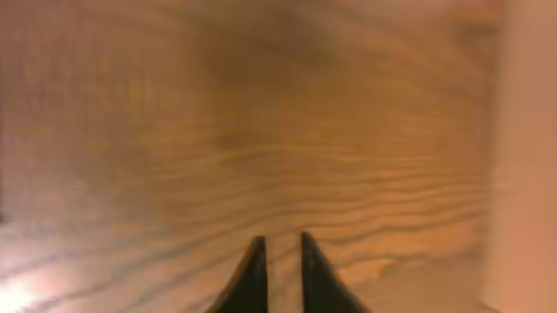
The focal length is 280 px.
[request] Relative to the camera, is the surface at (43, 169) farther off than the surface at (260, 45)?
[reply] no
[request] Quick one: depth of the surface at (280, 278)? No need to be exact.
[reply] about 23 cm
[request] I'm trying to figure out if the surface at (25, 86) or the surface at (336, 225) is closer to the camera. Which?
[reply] the surface at (25, 86)
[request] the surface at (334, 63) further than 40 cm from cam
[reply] no
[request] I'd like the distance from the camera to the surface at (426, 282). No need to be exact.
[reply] about 30 cm
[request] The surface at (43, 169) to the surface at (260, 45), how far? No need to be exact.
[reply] about 16 cm
